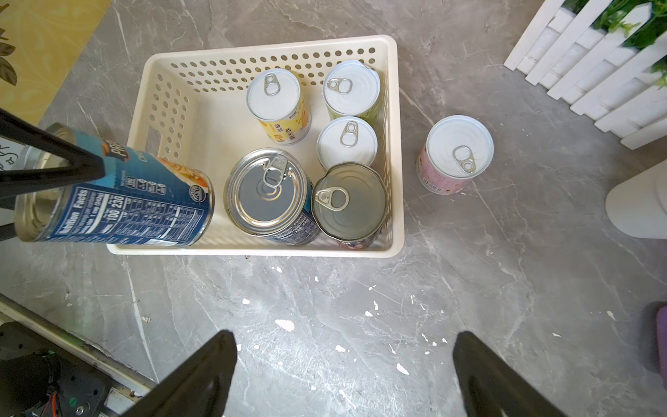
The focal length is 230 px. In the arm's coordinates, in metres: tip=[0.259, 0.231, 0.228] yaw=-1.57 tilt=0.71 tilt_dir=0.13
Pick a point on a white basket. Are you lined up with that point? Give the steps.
White basket: pixel (252, 249)
Spot straight below the gripper: (356, 294)
Gap right in the image ≈ -0.112 m
Gap up in the image ≈ 0.047 m
Image right, in the arm's axes = (cos(yaw), sin(yaw)) = (cos(-1.57), sin(-1.57)) = (0.001, -1.000)
Image up, in the arm's axes = (-sin(yaw), cos(yaw)) = (1.000, 0.001)
Move = gap right × image right + gap up × image up = -0.112 × (0.001, -1.000) + 0.047 × (1.000, 0.001) = (0.047, 0.112) m
Goal = tip + move = (0.259, 0.231) + (0.047, 0.112) = (0.306, 0.343) m
Length of the move = √(0.047² + 0.112²) = 0.121 m
Lined up (within 0.02 m)? 0.121 ≥ 0.02, so no
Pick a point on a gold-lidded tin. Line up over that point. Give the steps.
Gold-lidded tin: pixel (349, 200)
Spot straight below the gripper: (356, 294)
Gap right in the image ≈ -0.003 m
Gap up in the image ≈ 0.089 m
Image right, in the arm's axes = (cos(yaw), sin(yaw)) = (cos(-1.57), sin(-1.57)) = (0.001, -1.000)
Image up, in the arm's axes = (-sin(yaw), cos(yaw)) = (1.000, 0.001)
Move = gap right × image right + gap up × image up = -0.003 × (0.001, -1.000) + 0.089 × (1.000, 0.001) = (0.089, 0.003) m
Goal = tip + move = (0.259, 0.231) + (0.089, 0.003) = (0.348, 0.234) m
Length of the move = √(0.089² + 0.003²) = 0.089 m
Lined up before moving (within 0.02 m)? 0.089 ≥ 0.02, so no
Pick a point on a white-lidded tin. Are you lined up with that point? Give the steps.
White-lidded tin: pixel (347, 142)
Spot straight below the gripper: (356, 294)
Gap right in the image ≈ -0.008 m
Gap up in the image ≈ 0.172 m
Image right, in the arm's axes = (cos(yaw), sin(yaw)) = (cos(-1.57), sin(-1.57)) = (0.001, -1.000)
Image up, in the arm's axes = (-sin(yaw), cos(yaw)) = (1.000, 0.001)
Move = gap right × image right + gap up × image up = -0.008 × (0.001, -1.000) + 0.172 × (1.000, 0.001) = (0.172, 0.008) m
Goal = tip + move = (0.259, 0.231) + (0.172, 0.008) = (0.431, 0.239) m
Length of the move = √(0.172² + 0.008²) = 0.172 m
Lined up (within 0.02 m)? 0.172 ≥ 0.02, so no
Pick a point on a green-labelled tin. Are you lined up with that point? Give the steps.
Green-labelled tin: pixel (352, 90)
Spot straight below the gripper: (356, 294)
Gap right in the image ≈ -0.002 m
Gap up in the image ≈ 0.241 m
Image right, in the arm's axes = (cos(yaw), sin(yaw)) = (cos(-1.57), sin(-1.57)) = (0.001, -1.000)
Image up, in the arm's axes = (-sin(yaw), cos(yaw)) = (1.000, 0.001)
Move = gap right × image right + gap up × image up = -0.002 × (0.001, -1.000) + 0.241 × (1.000, 0.001) = (0.241, 0.002) m
Goal = tip + move = (0.259, 0.231) + (0.241, 0.002) = (0.500, 0.233) m
Length of the move = √(0.241² + 0.002²) = 0.241 m
Lined up (within 0.02 m)? 0.241 ≥ 0.02, so no
